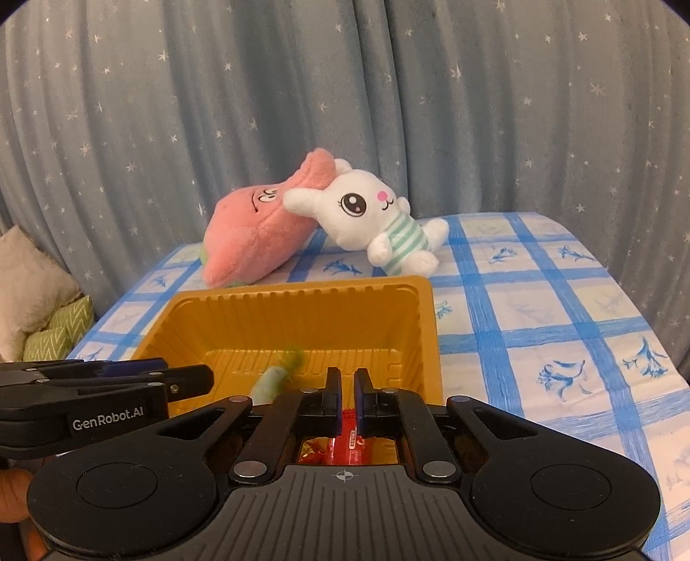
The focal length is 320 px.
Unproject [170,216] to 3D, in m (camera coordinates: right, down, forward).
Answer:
(-0.419, -0.197, 0.680)

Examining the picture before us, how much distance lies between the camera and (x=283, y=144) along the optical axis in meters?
0.62

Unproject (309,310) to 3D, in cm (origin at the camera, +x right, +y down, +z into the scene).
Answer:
(-3.2, 1.1, 29.4)

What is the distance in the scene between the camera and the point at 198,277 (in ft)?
1.68

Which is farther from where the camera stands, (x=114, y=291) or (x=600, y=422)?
(x=114, y=291)

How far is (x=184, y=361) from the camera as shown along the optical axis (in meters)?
0.30

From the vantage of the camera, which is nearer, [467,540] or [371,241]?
[467,540]

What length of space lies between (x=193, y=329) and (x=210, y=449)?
294 mm

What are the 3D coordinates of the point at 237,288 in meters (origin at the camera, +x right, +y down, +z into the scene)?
(-0.106, -0.010, 0.309)

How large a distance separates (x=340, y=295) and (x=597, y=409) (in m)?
0.25

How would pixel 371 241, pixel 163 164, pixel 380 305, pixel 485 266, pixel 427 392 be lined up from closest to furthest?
1. pixel 427 392
2. pixel 380 305
3. pixel 371 241
4. pixel 485 266
5. pixel 163 164

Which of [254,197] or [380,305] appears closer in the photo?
[380,305]

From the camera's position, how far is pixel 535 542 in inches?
1.30

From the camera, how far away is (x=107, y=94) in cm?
48.9

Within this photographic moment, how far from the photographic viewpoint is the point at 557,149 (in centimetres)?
48.2

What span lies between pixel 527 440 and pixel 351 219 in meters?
0.30

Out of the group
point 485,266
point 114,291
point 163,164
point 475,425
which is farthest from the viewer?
point 114,291

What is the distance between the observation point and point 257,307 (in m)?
0.30

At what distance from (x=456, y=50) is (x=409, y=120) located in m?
0.16

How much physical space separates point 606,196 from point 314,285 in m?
0.64

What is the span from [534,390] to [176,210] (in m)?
0.76

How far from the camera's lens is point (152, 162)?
594 millimetres

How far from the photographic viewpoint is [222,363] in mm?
321
